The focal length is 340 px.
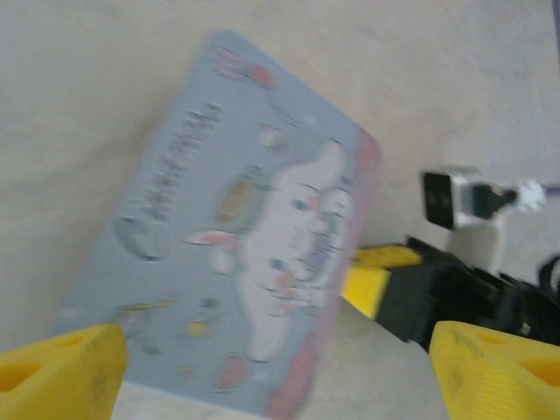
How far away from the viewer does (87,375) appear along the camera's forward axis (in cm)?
7.6

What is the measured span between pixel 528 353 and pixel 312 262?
12.4cm

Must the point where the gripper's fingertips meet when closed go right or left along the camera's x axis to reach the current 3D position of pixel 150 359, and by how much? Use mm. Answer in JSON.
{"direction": "left", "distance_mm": 54}

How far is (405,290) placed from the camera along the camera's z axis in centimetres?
22.4

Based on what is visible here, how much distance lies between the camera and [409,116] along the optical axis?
0.354m

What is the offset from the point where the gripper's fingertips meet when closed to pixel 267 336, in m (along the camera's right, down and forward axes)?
(-0.005, 0.028, 0.080)

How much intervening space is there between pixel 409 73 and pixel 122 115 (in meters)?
0.291

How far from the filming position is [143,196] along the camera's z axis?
0.490 feet

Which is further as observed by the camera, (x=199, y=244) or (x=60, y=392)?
(x=199, y=244)

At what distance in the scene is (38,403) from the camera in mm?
61

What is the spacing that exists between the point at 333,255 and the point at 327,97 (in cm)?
16.5

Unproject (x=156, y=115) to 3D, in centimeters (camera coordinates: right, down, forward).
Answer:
(-8.0, -6.4, 23.0)

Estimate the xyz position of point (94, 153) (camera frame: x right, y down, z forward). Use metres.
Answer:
(-0.111, -0.035, 0.210)

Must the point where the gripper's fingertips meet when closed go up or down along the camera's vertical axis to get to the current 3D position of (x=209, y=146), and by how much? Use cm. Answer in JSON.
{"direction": "up", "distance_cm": 6.6}

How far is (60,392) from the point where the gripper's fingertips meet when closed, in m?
0.050

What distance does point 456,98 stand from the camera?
0.396m

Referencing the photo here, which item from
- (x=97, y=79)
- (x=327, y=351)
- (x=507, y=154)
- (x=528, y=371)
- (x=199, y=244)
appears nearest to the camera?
(x=528, y=371)

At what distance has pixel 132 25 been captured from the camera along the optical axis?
227mm

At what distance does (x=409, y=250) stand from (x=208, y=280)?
165 mm

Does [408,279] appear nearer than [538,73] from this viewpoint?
Yes

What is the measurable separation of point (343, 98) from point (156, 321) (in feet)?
0.820

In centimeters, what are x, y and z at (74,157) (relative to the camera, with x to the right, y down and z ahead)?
(-12.0, -3.3, 20.5)

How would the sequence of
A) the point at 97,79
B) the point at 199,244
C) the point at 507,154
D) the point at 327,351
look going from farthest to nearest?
the point at 507,154 → the point at 327,351 → the point at 97,79 → the point at 199,244

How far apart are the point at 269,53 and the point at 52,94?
0.523 feet

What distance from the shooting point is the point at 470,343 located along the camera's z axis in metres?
0.076

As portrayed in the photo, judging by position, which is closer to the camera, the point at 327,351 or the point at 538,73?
the point at 327,351

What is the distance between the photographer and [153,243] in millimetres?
150
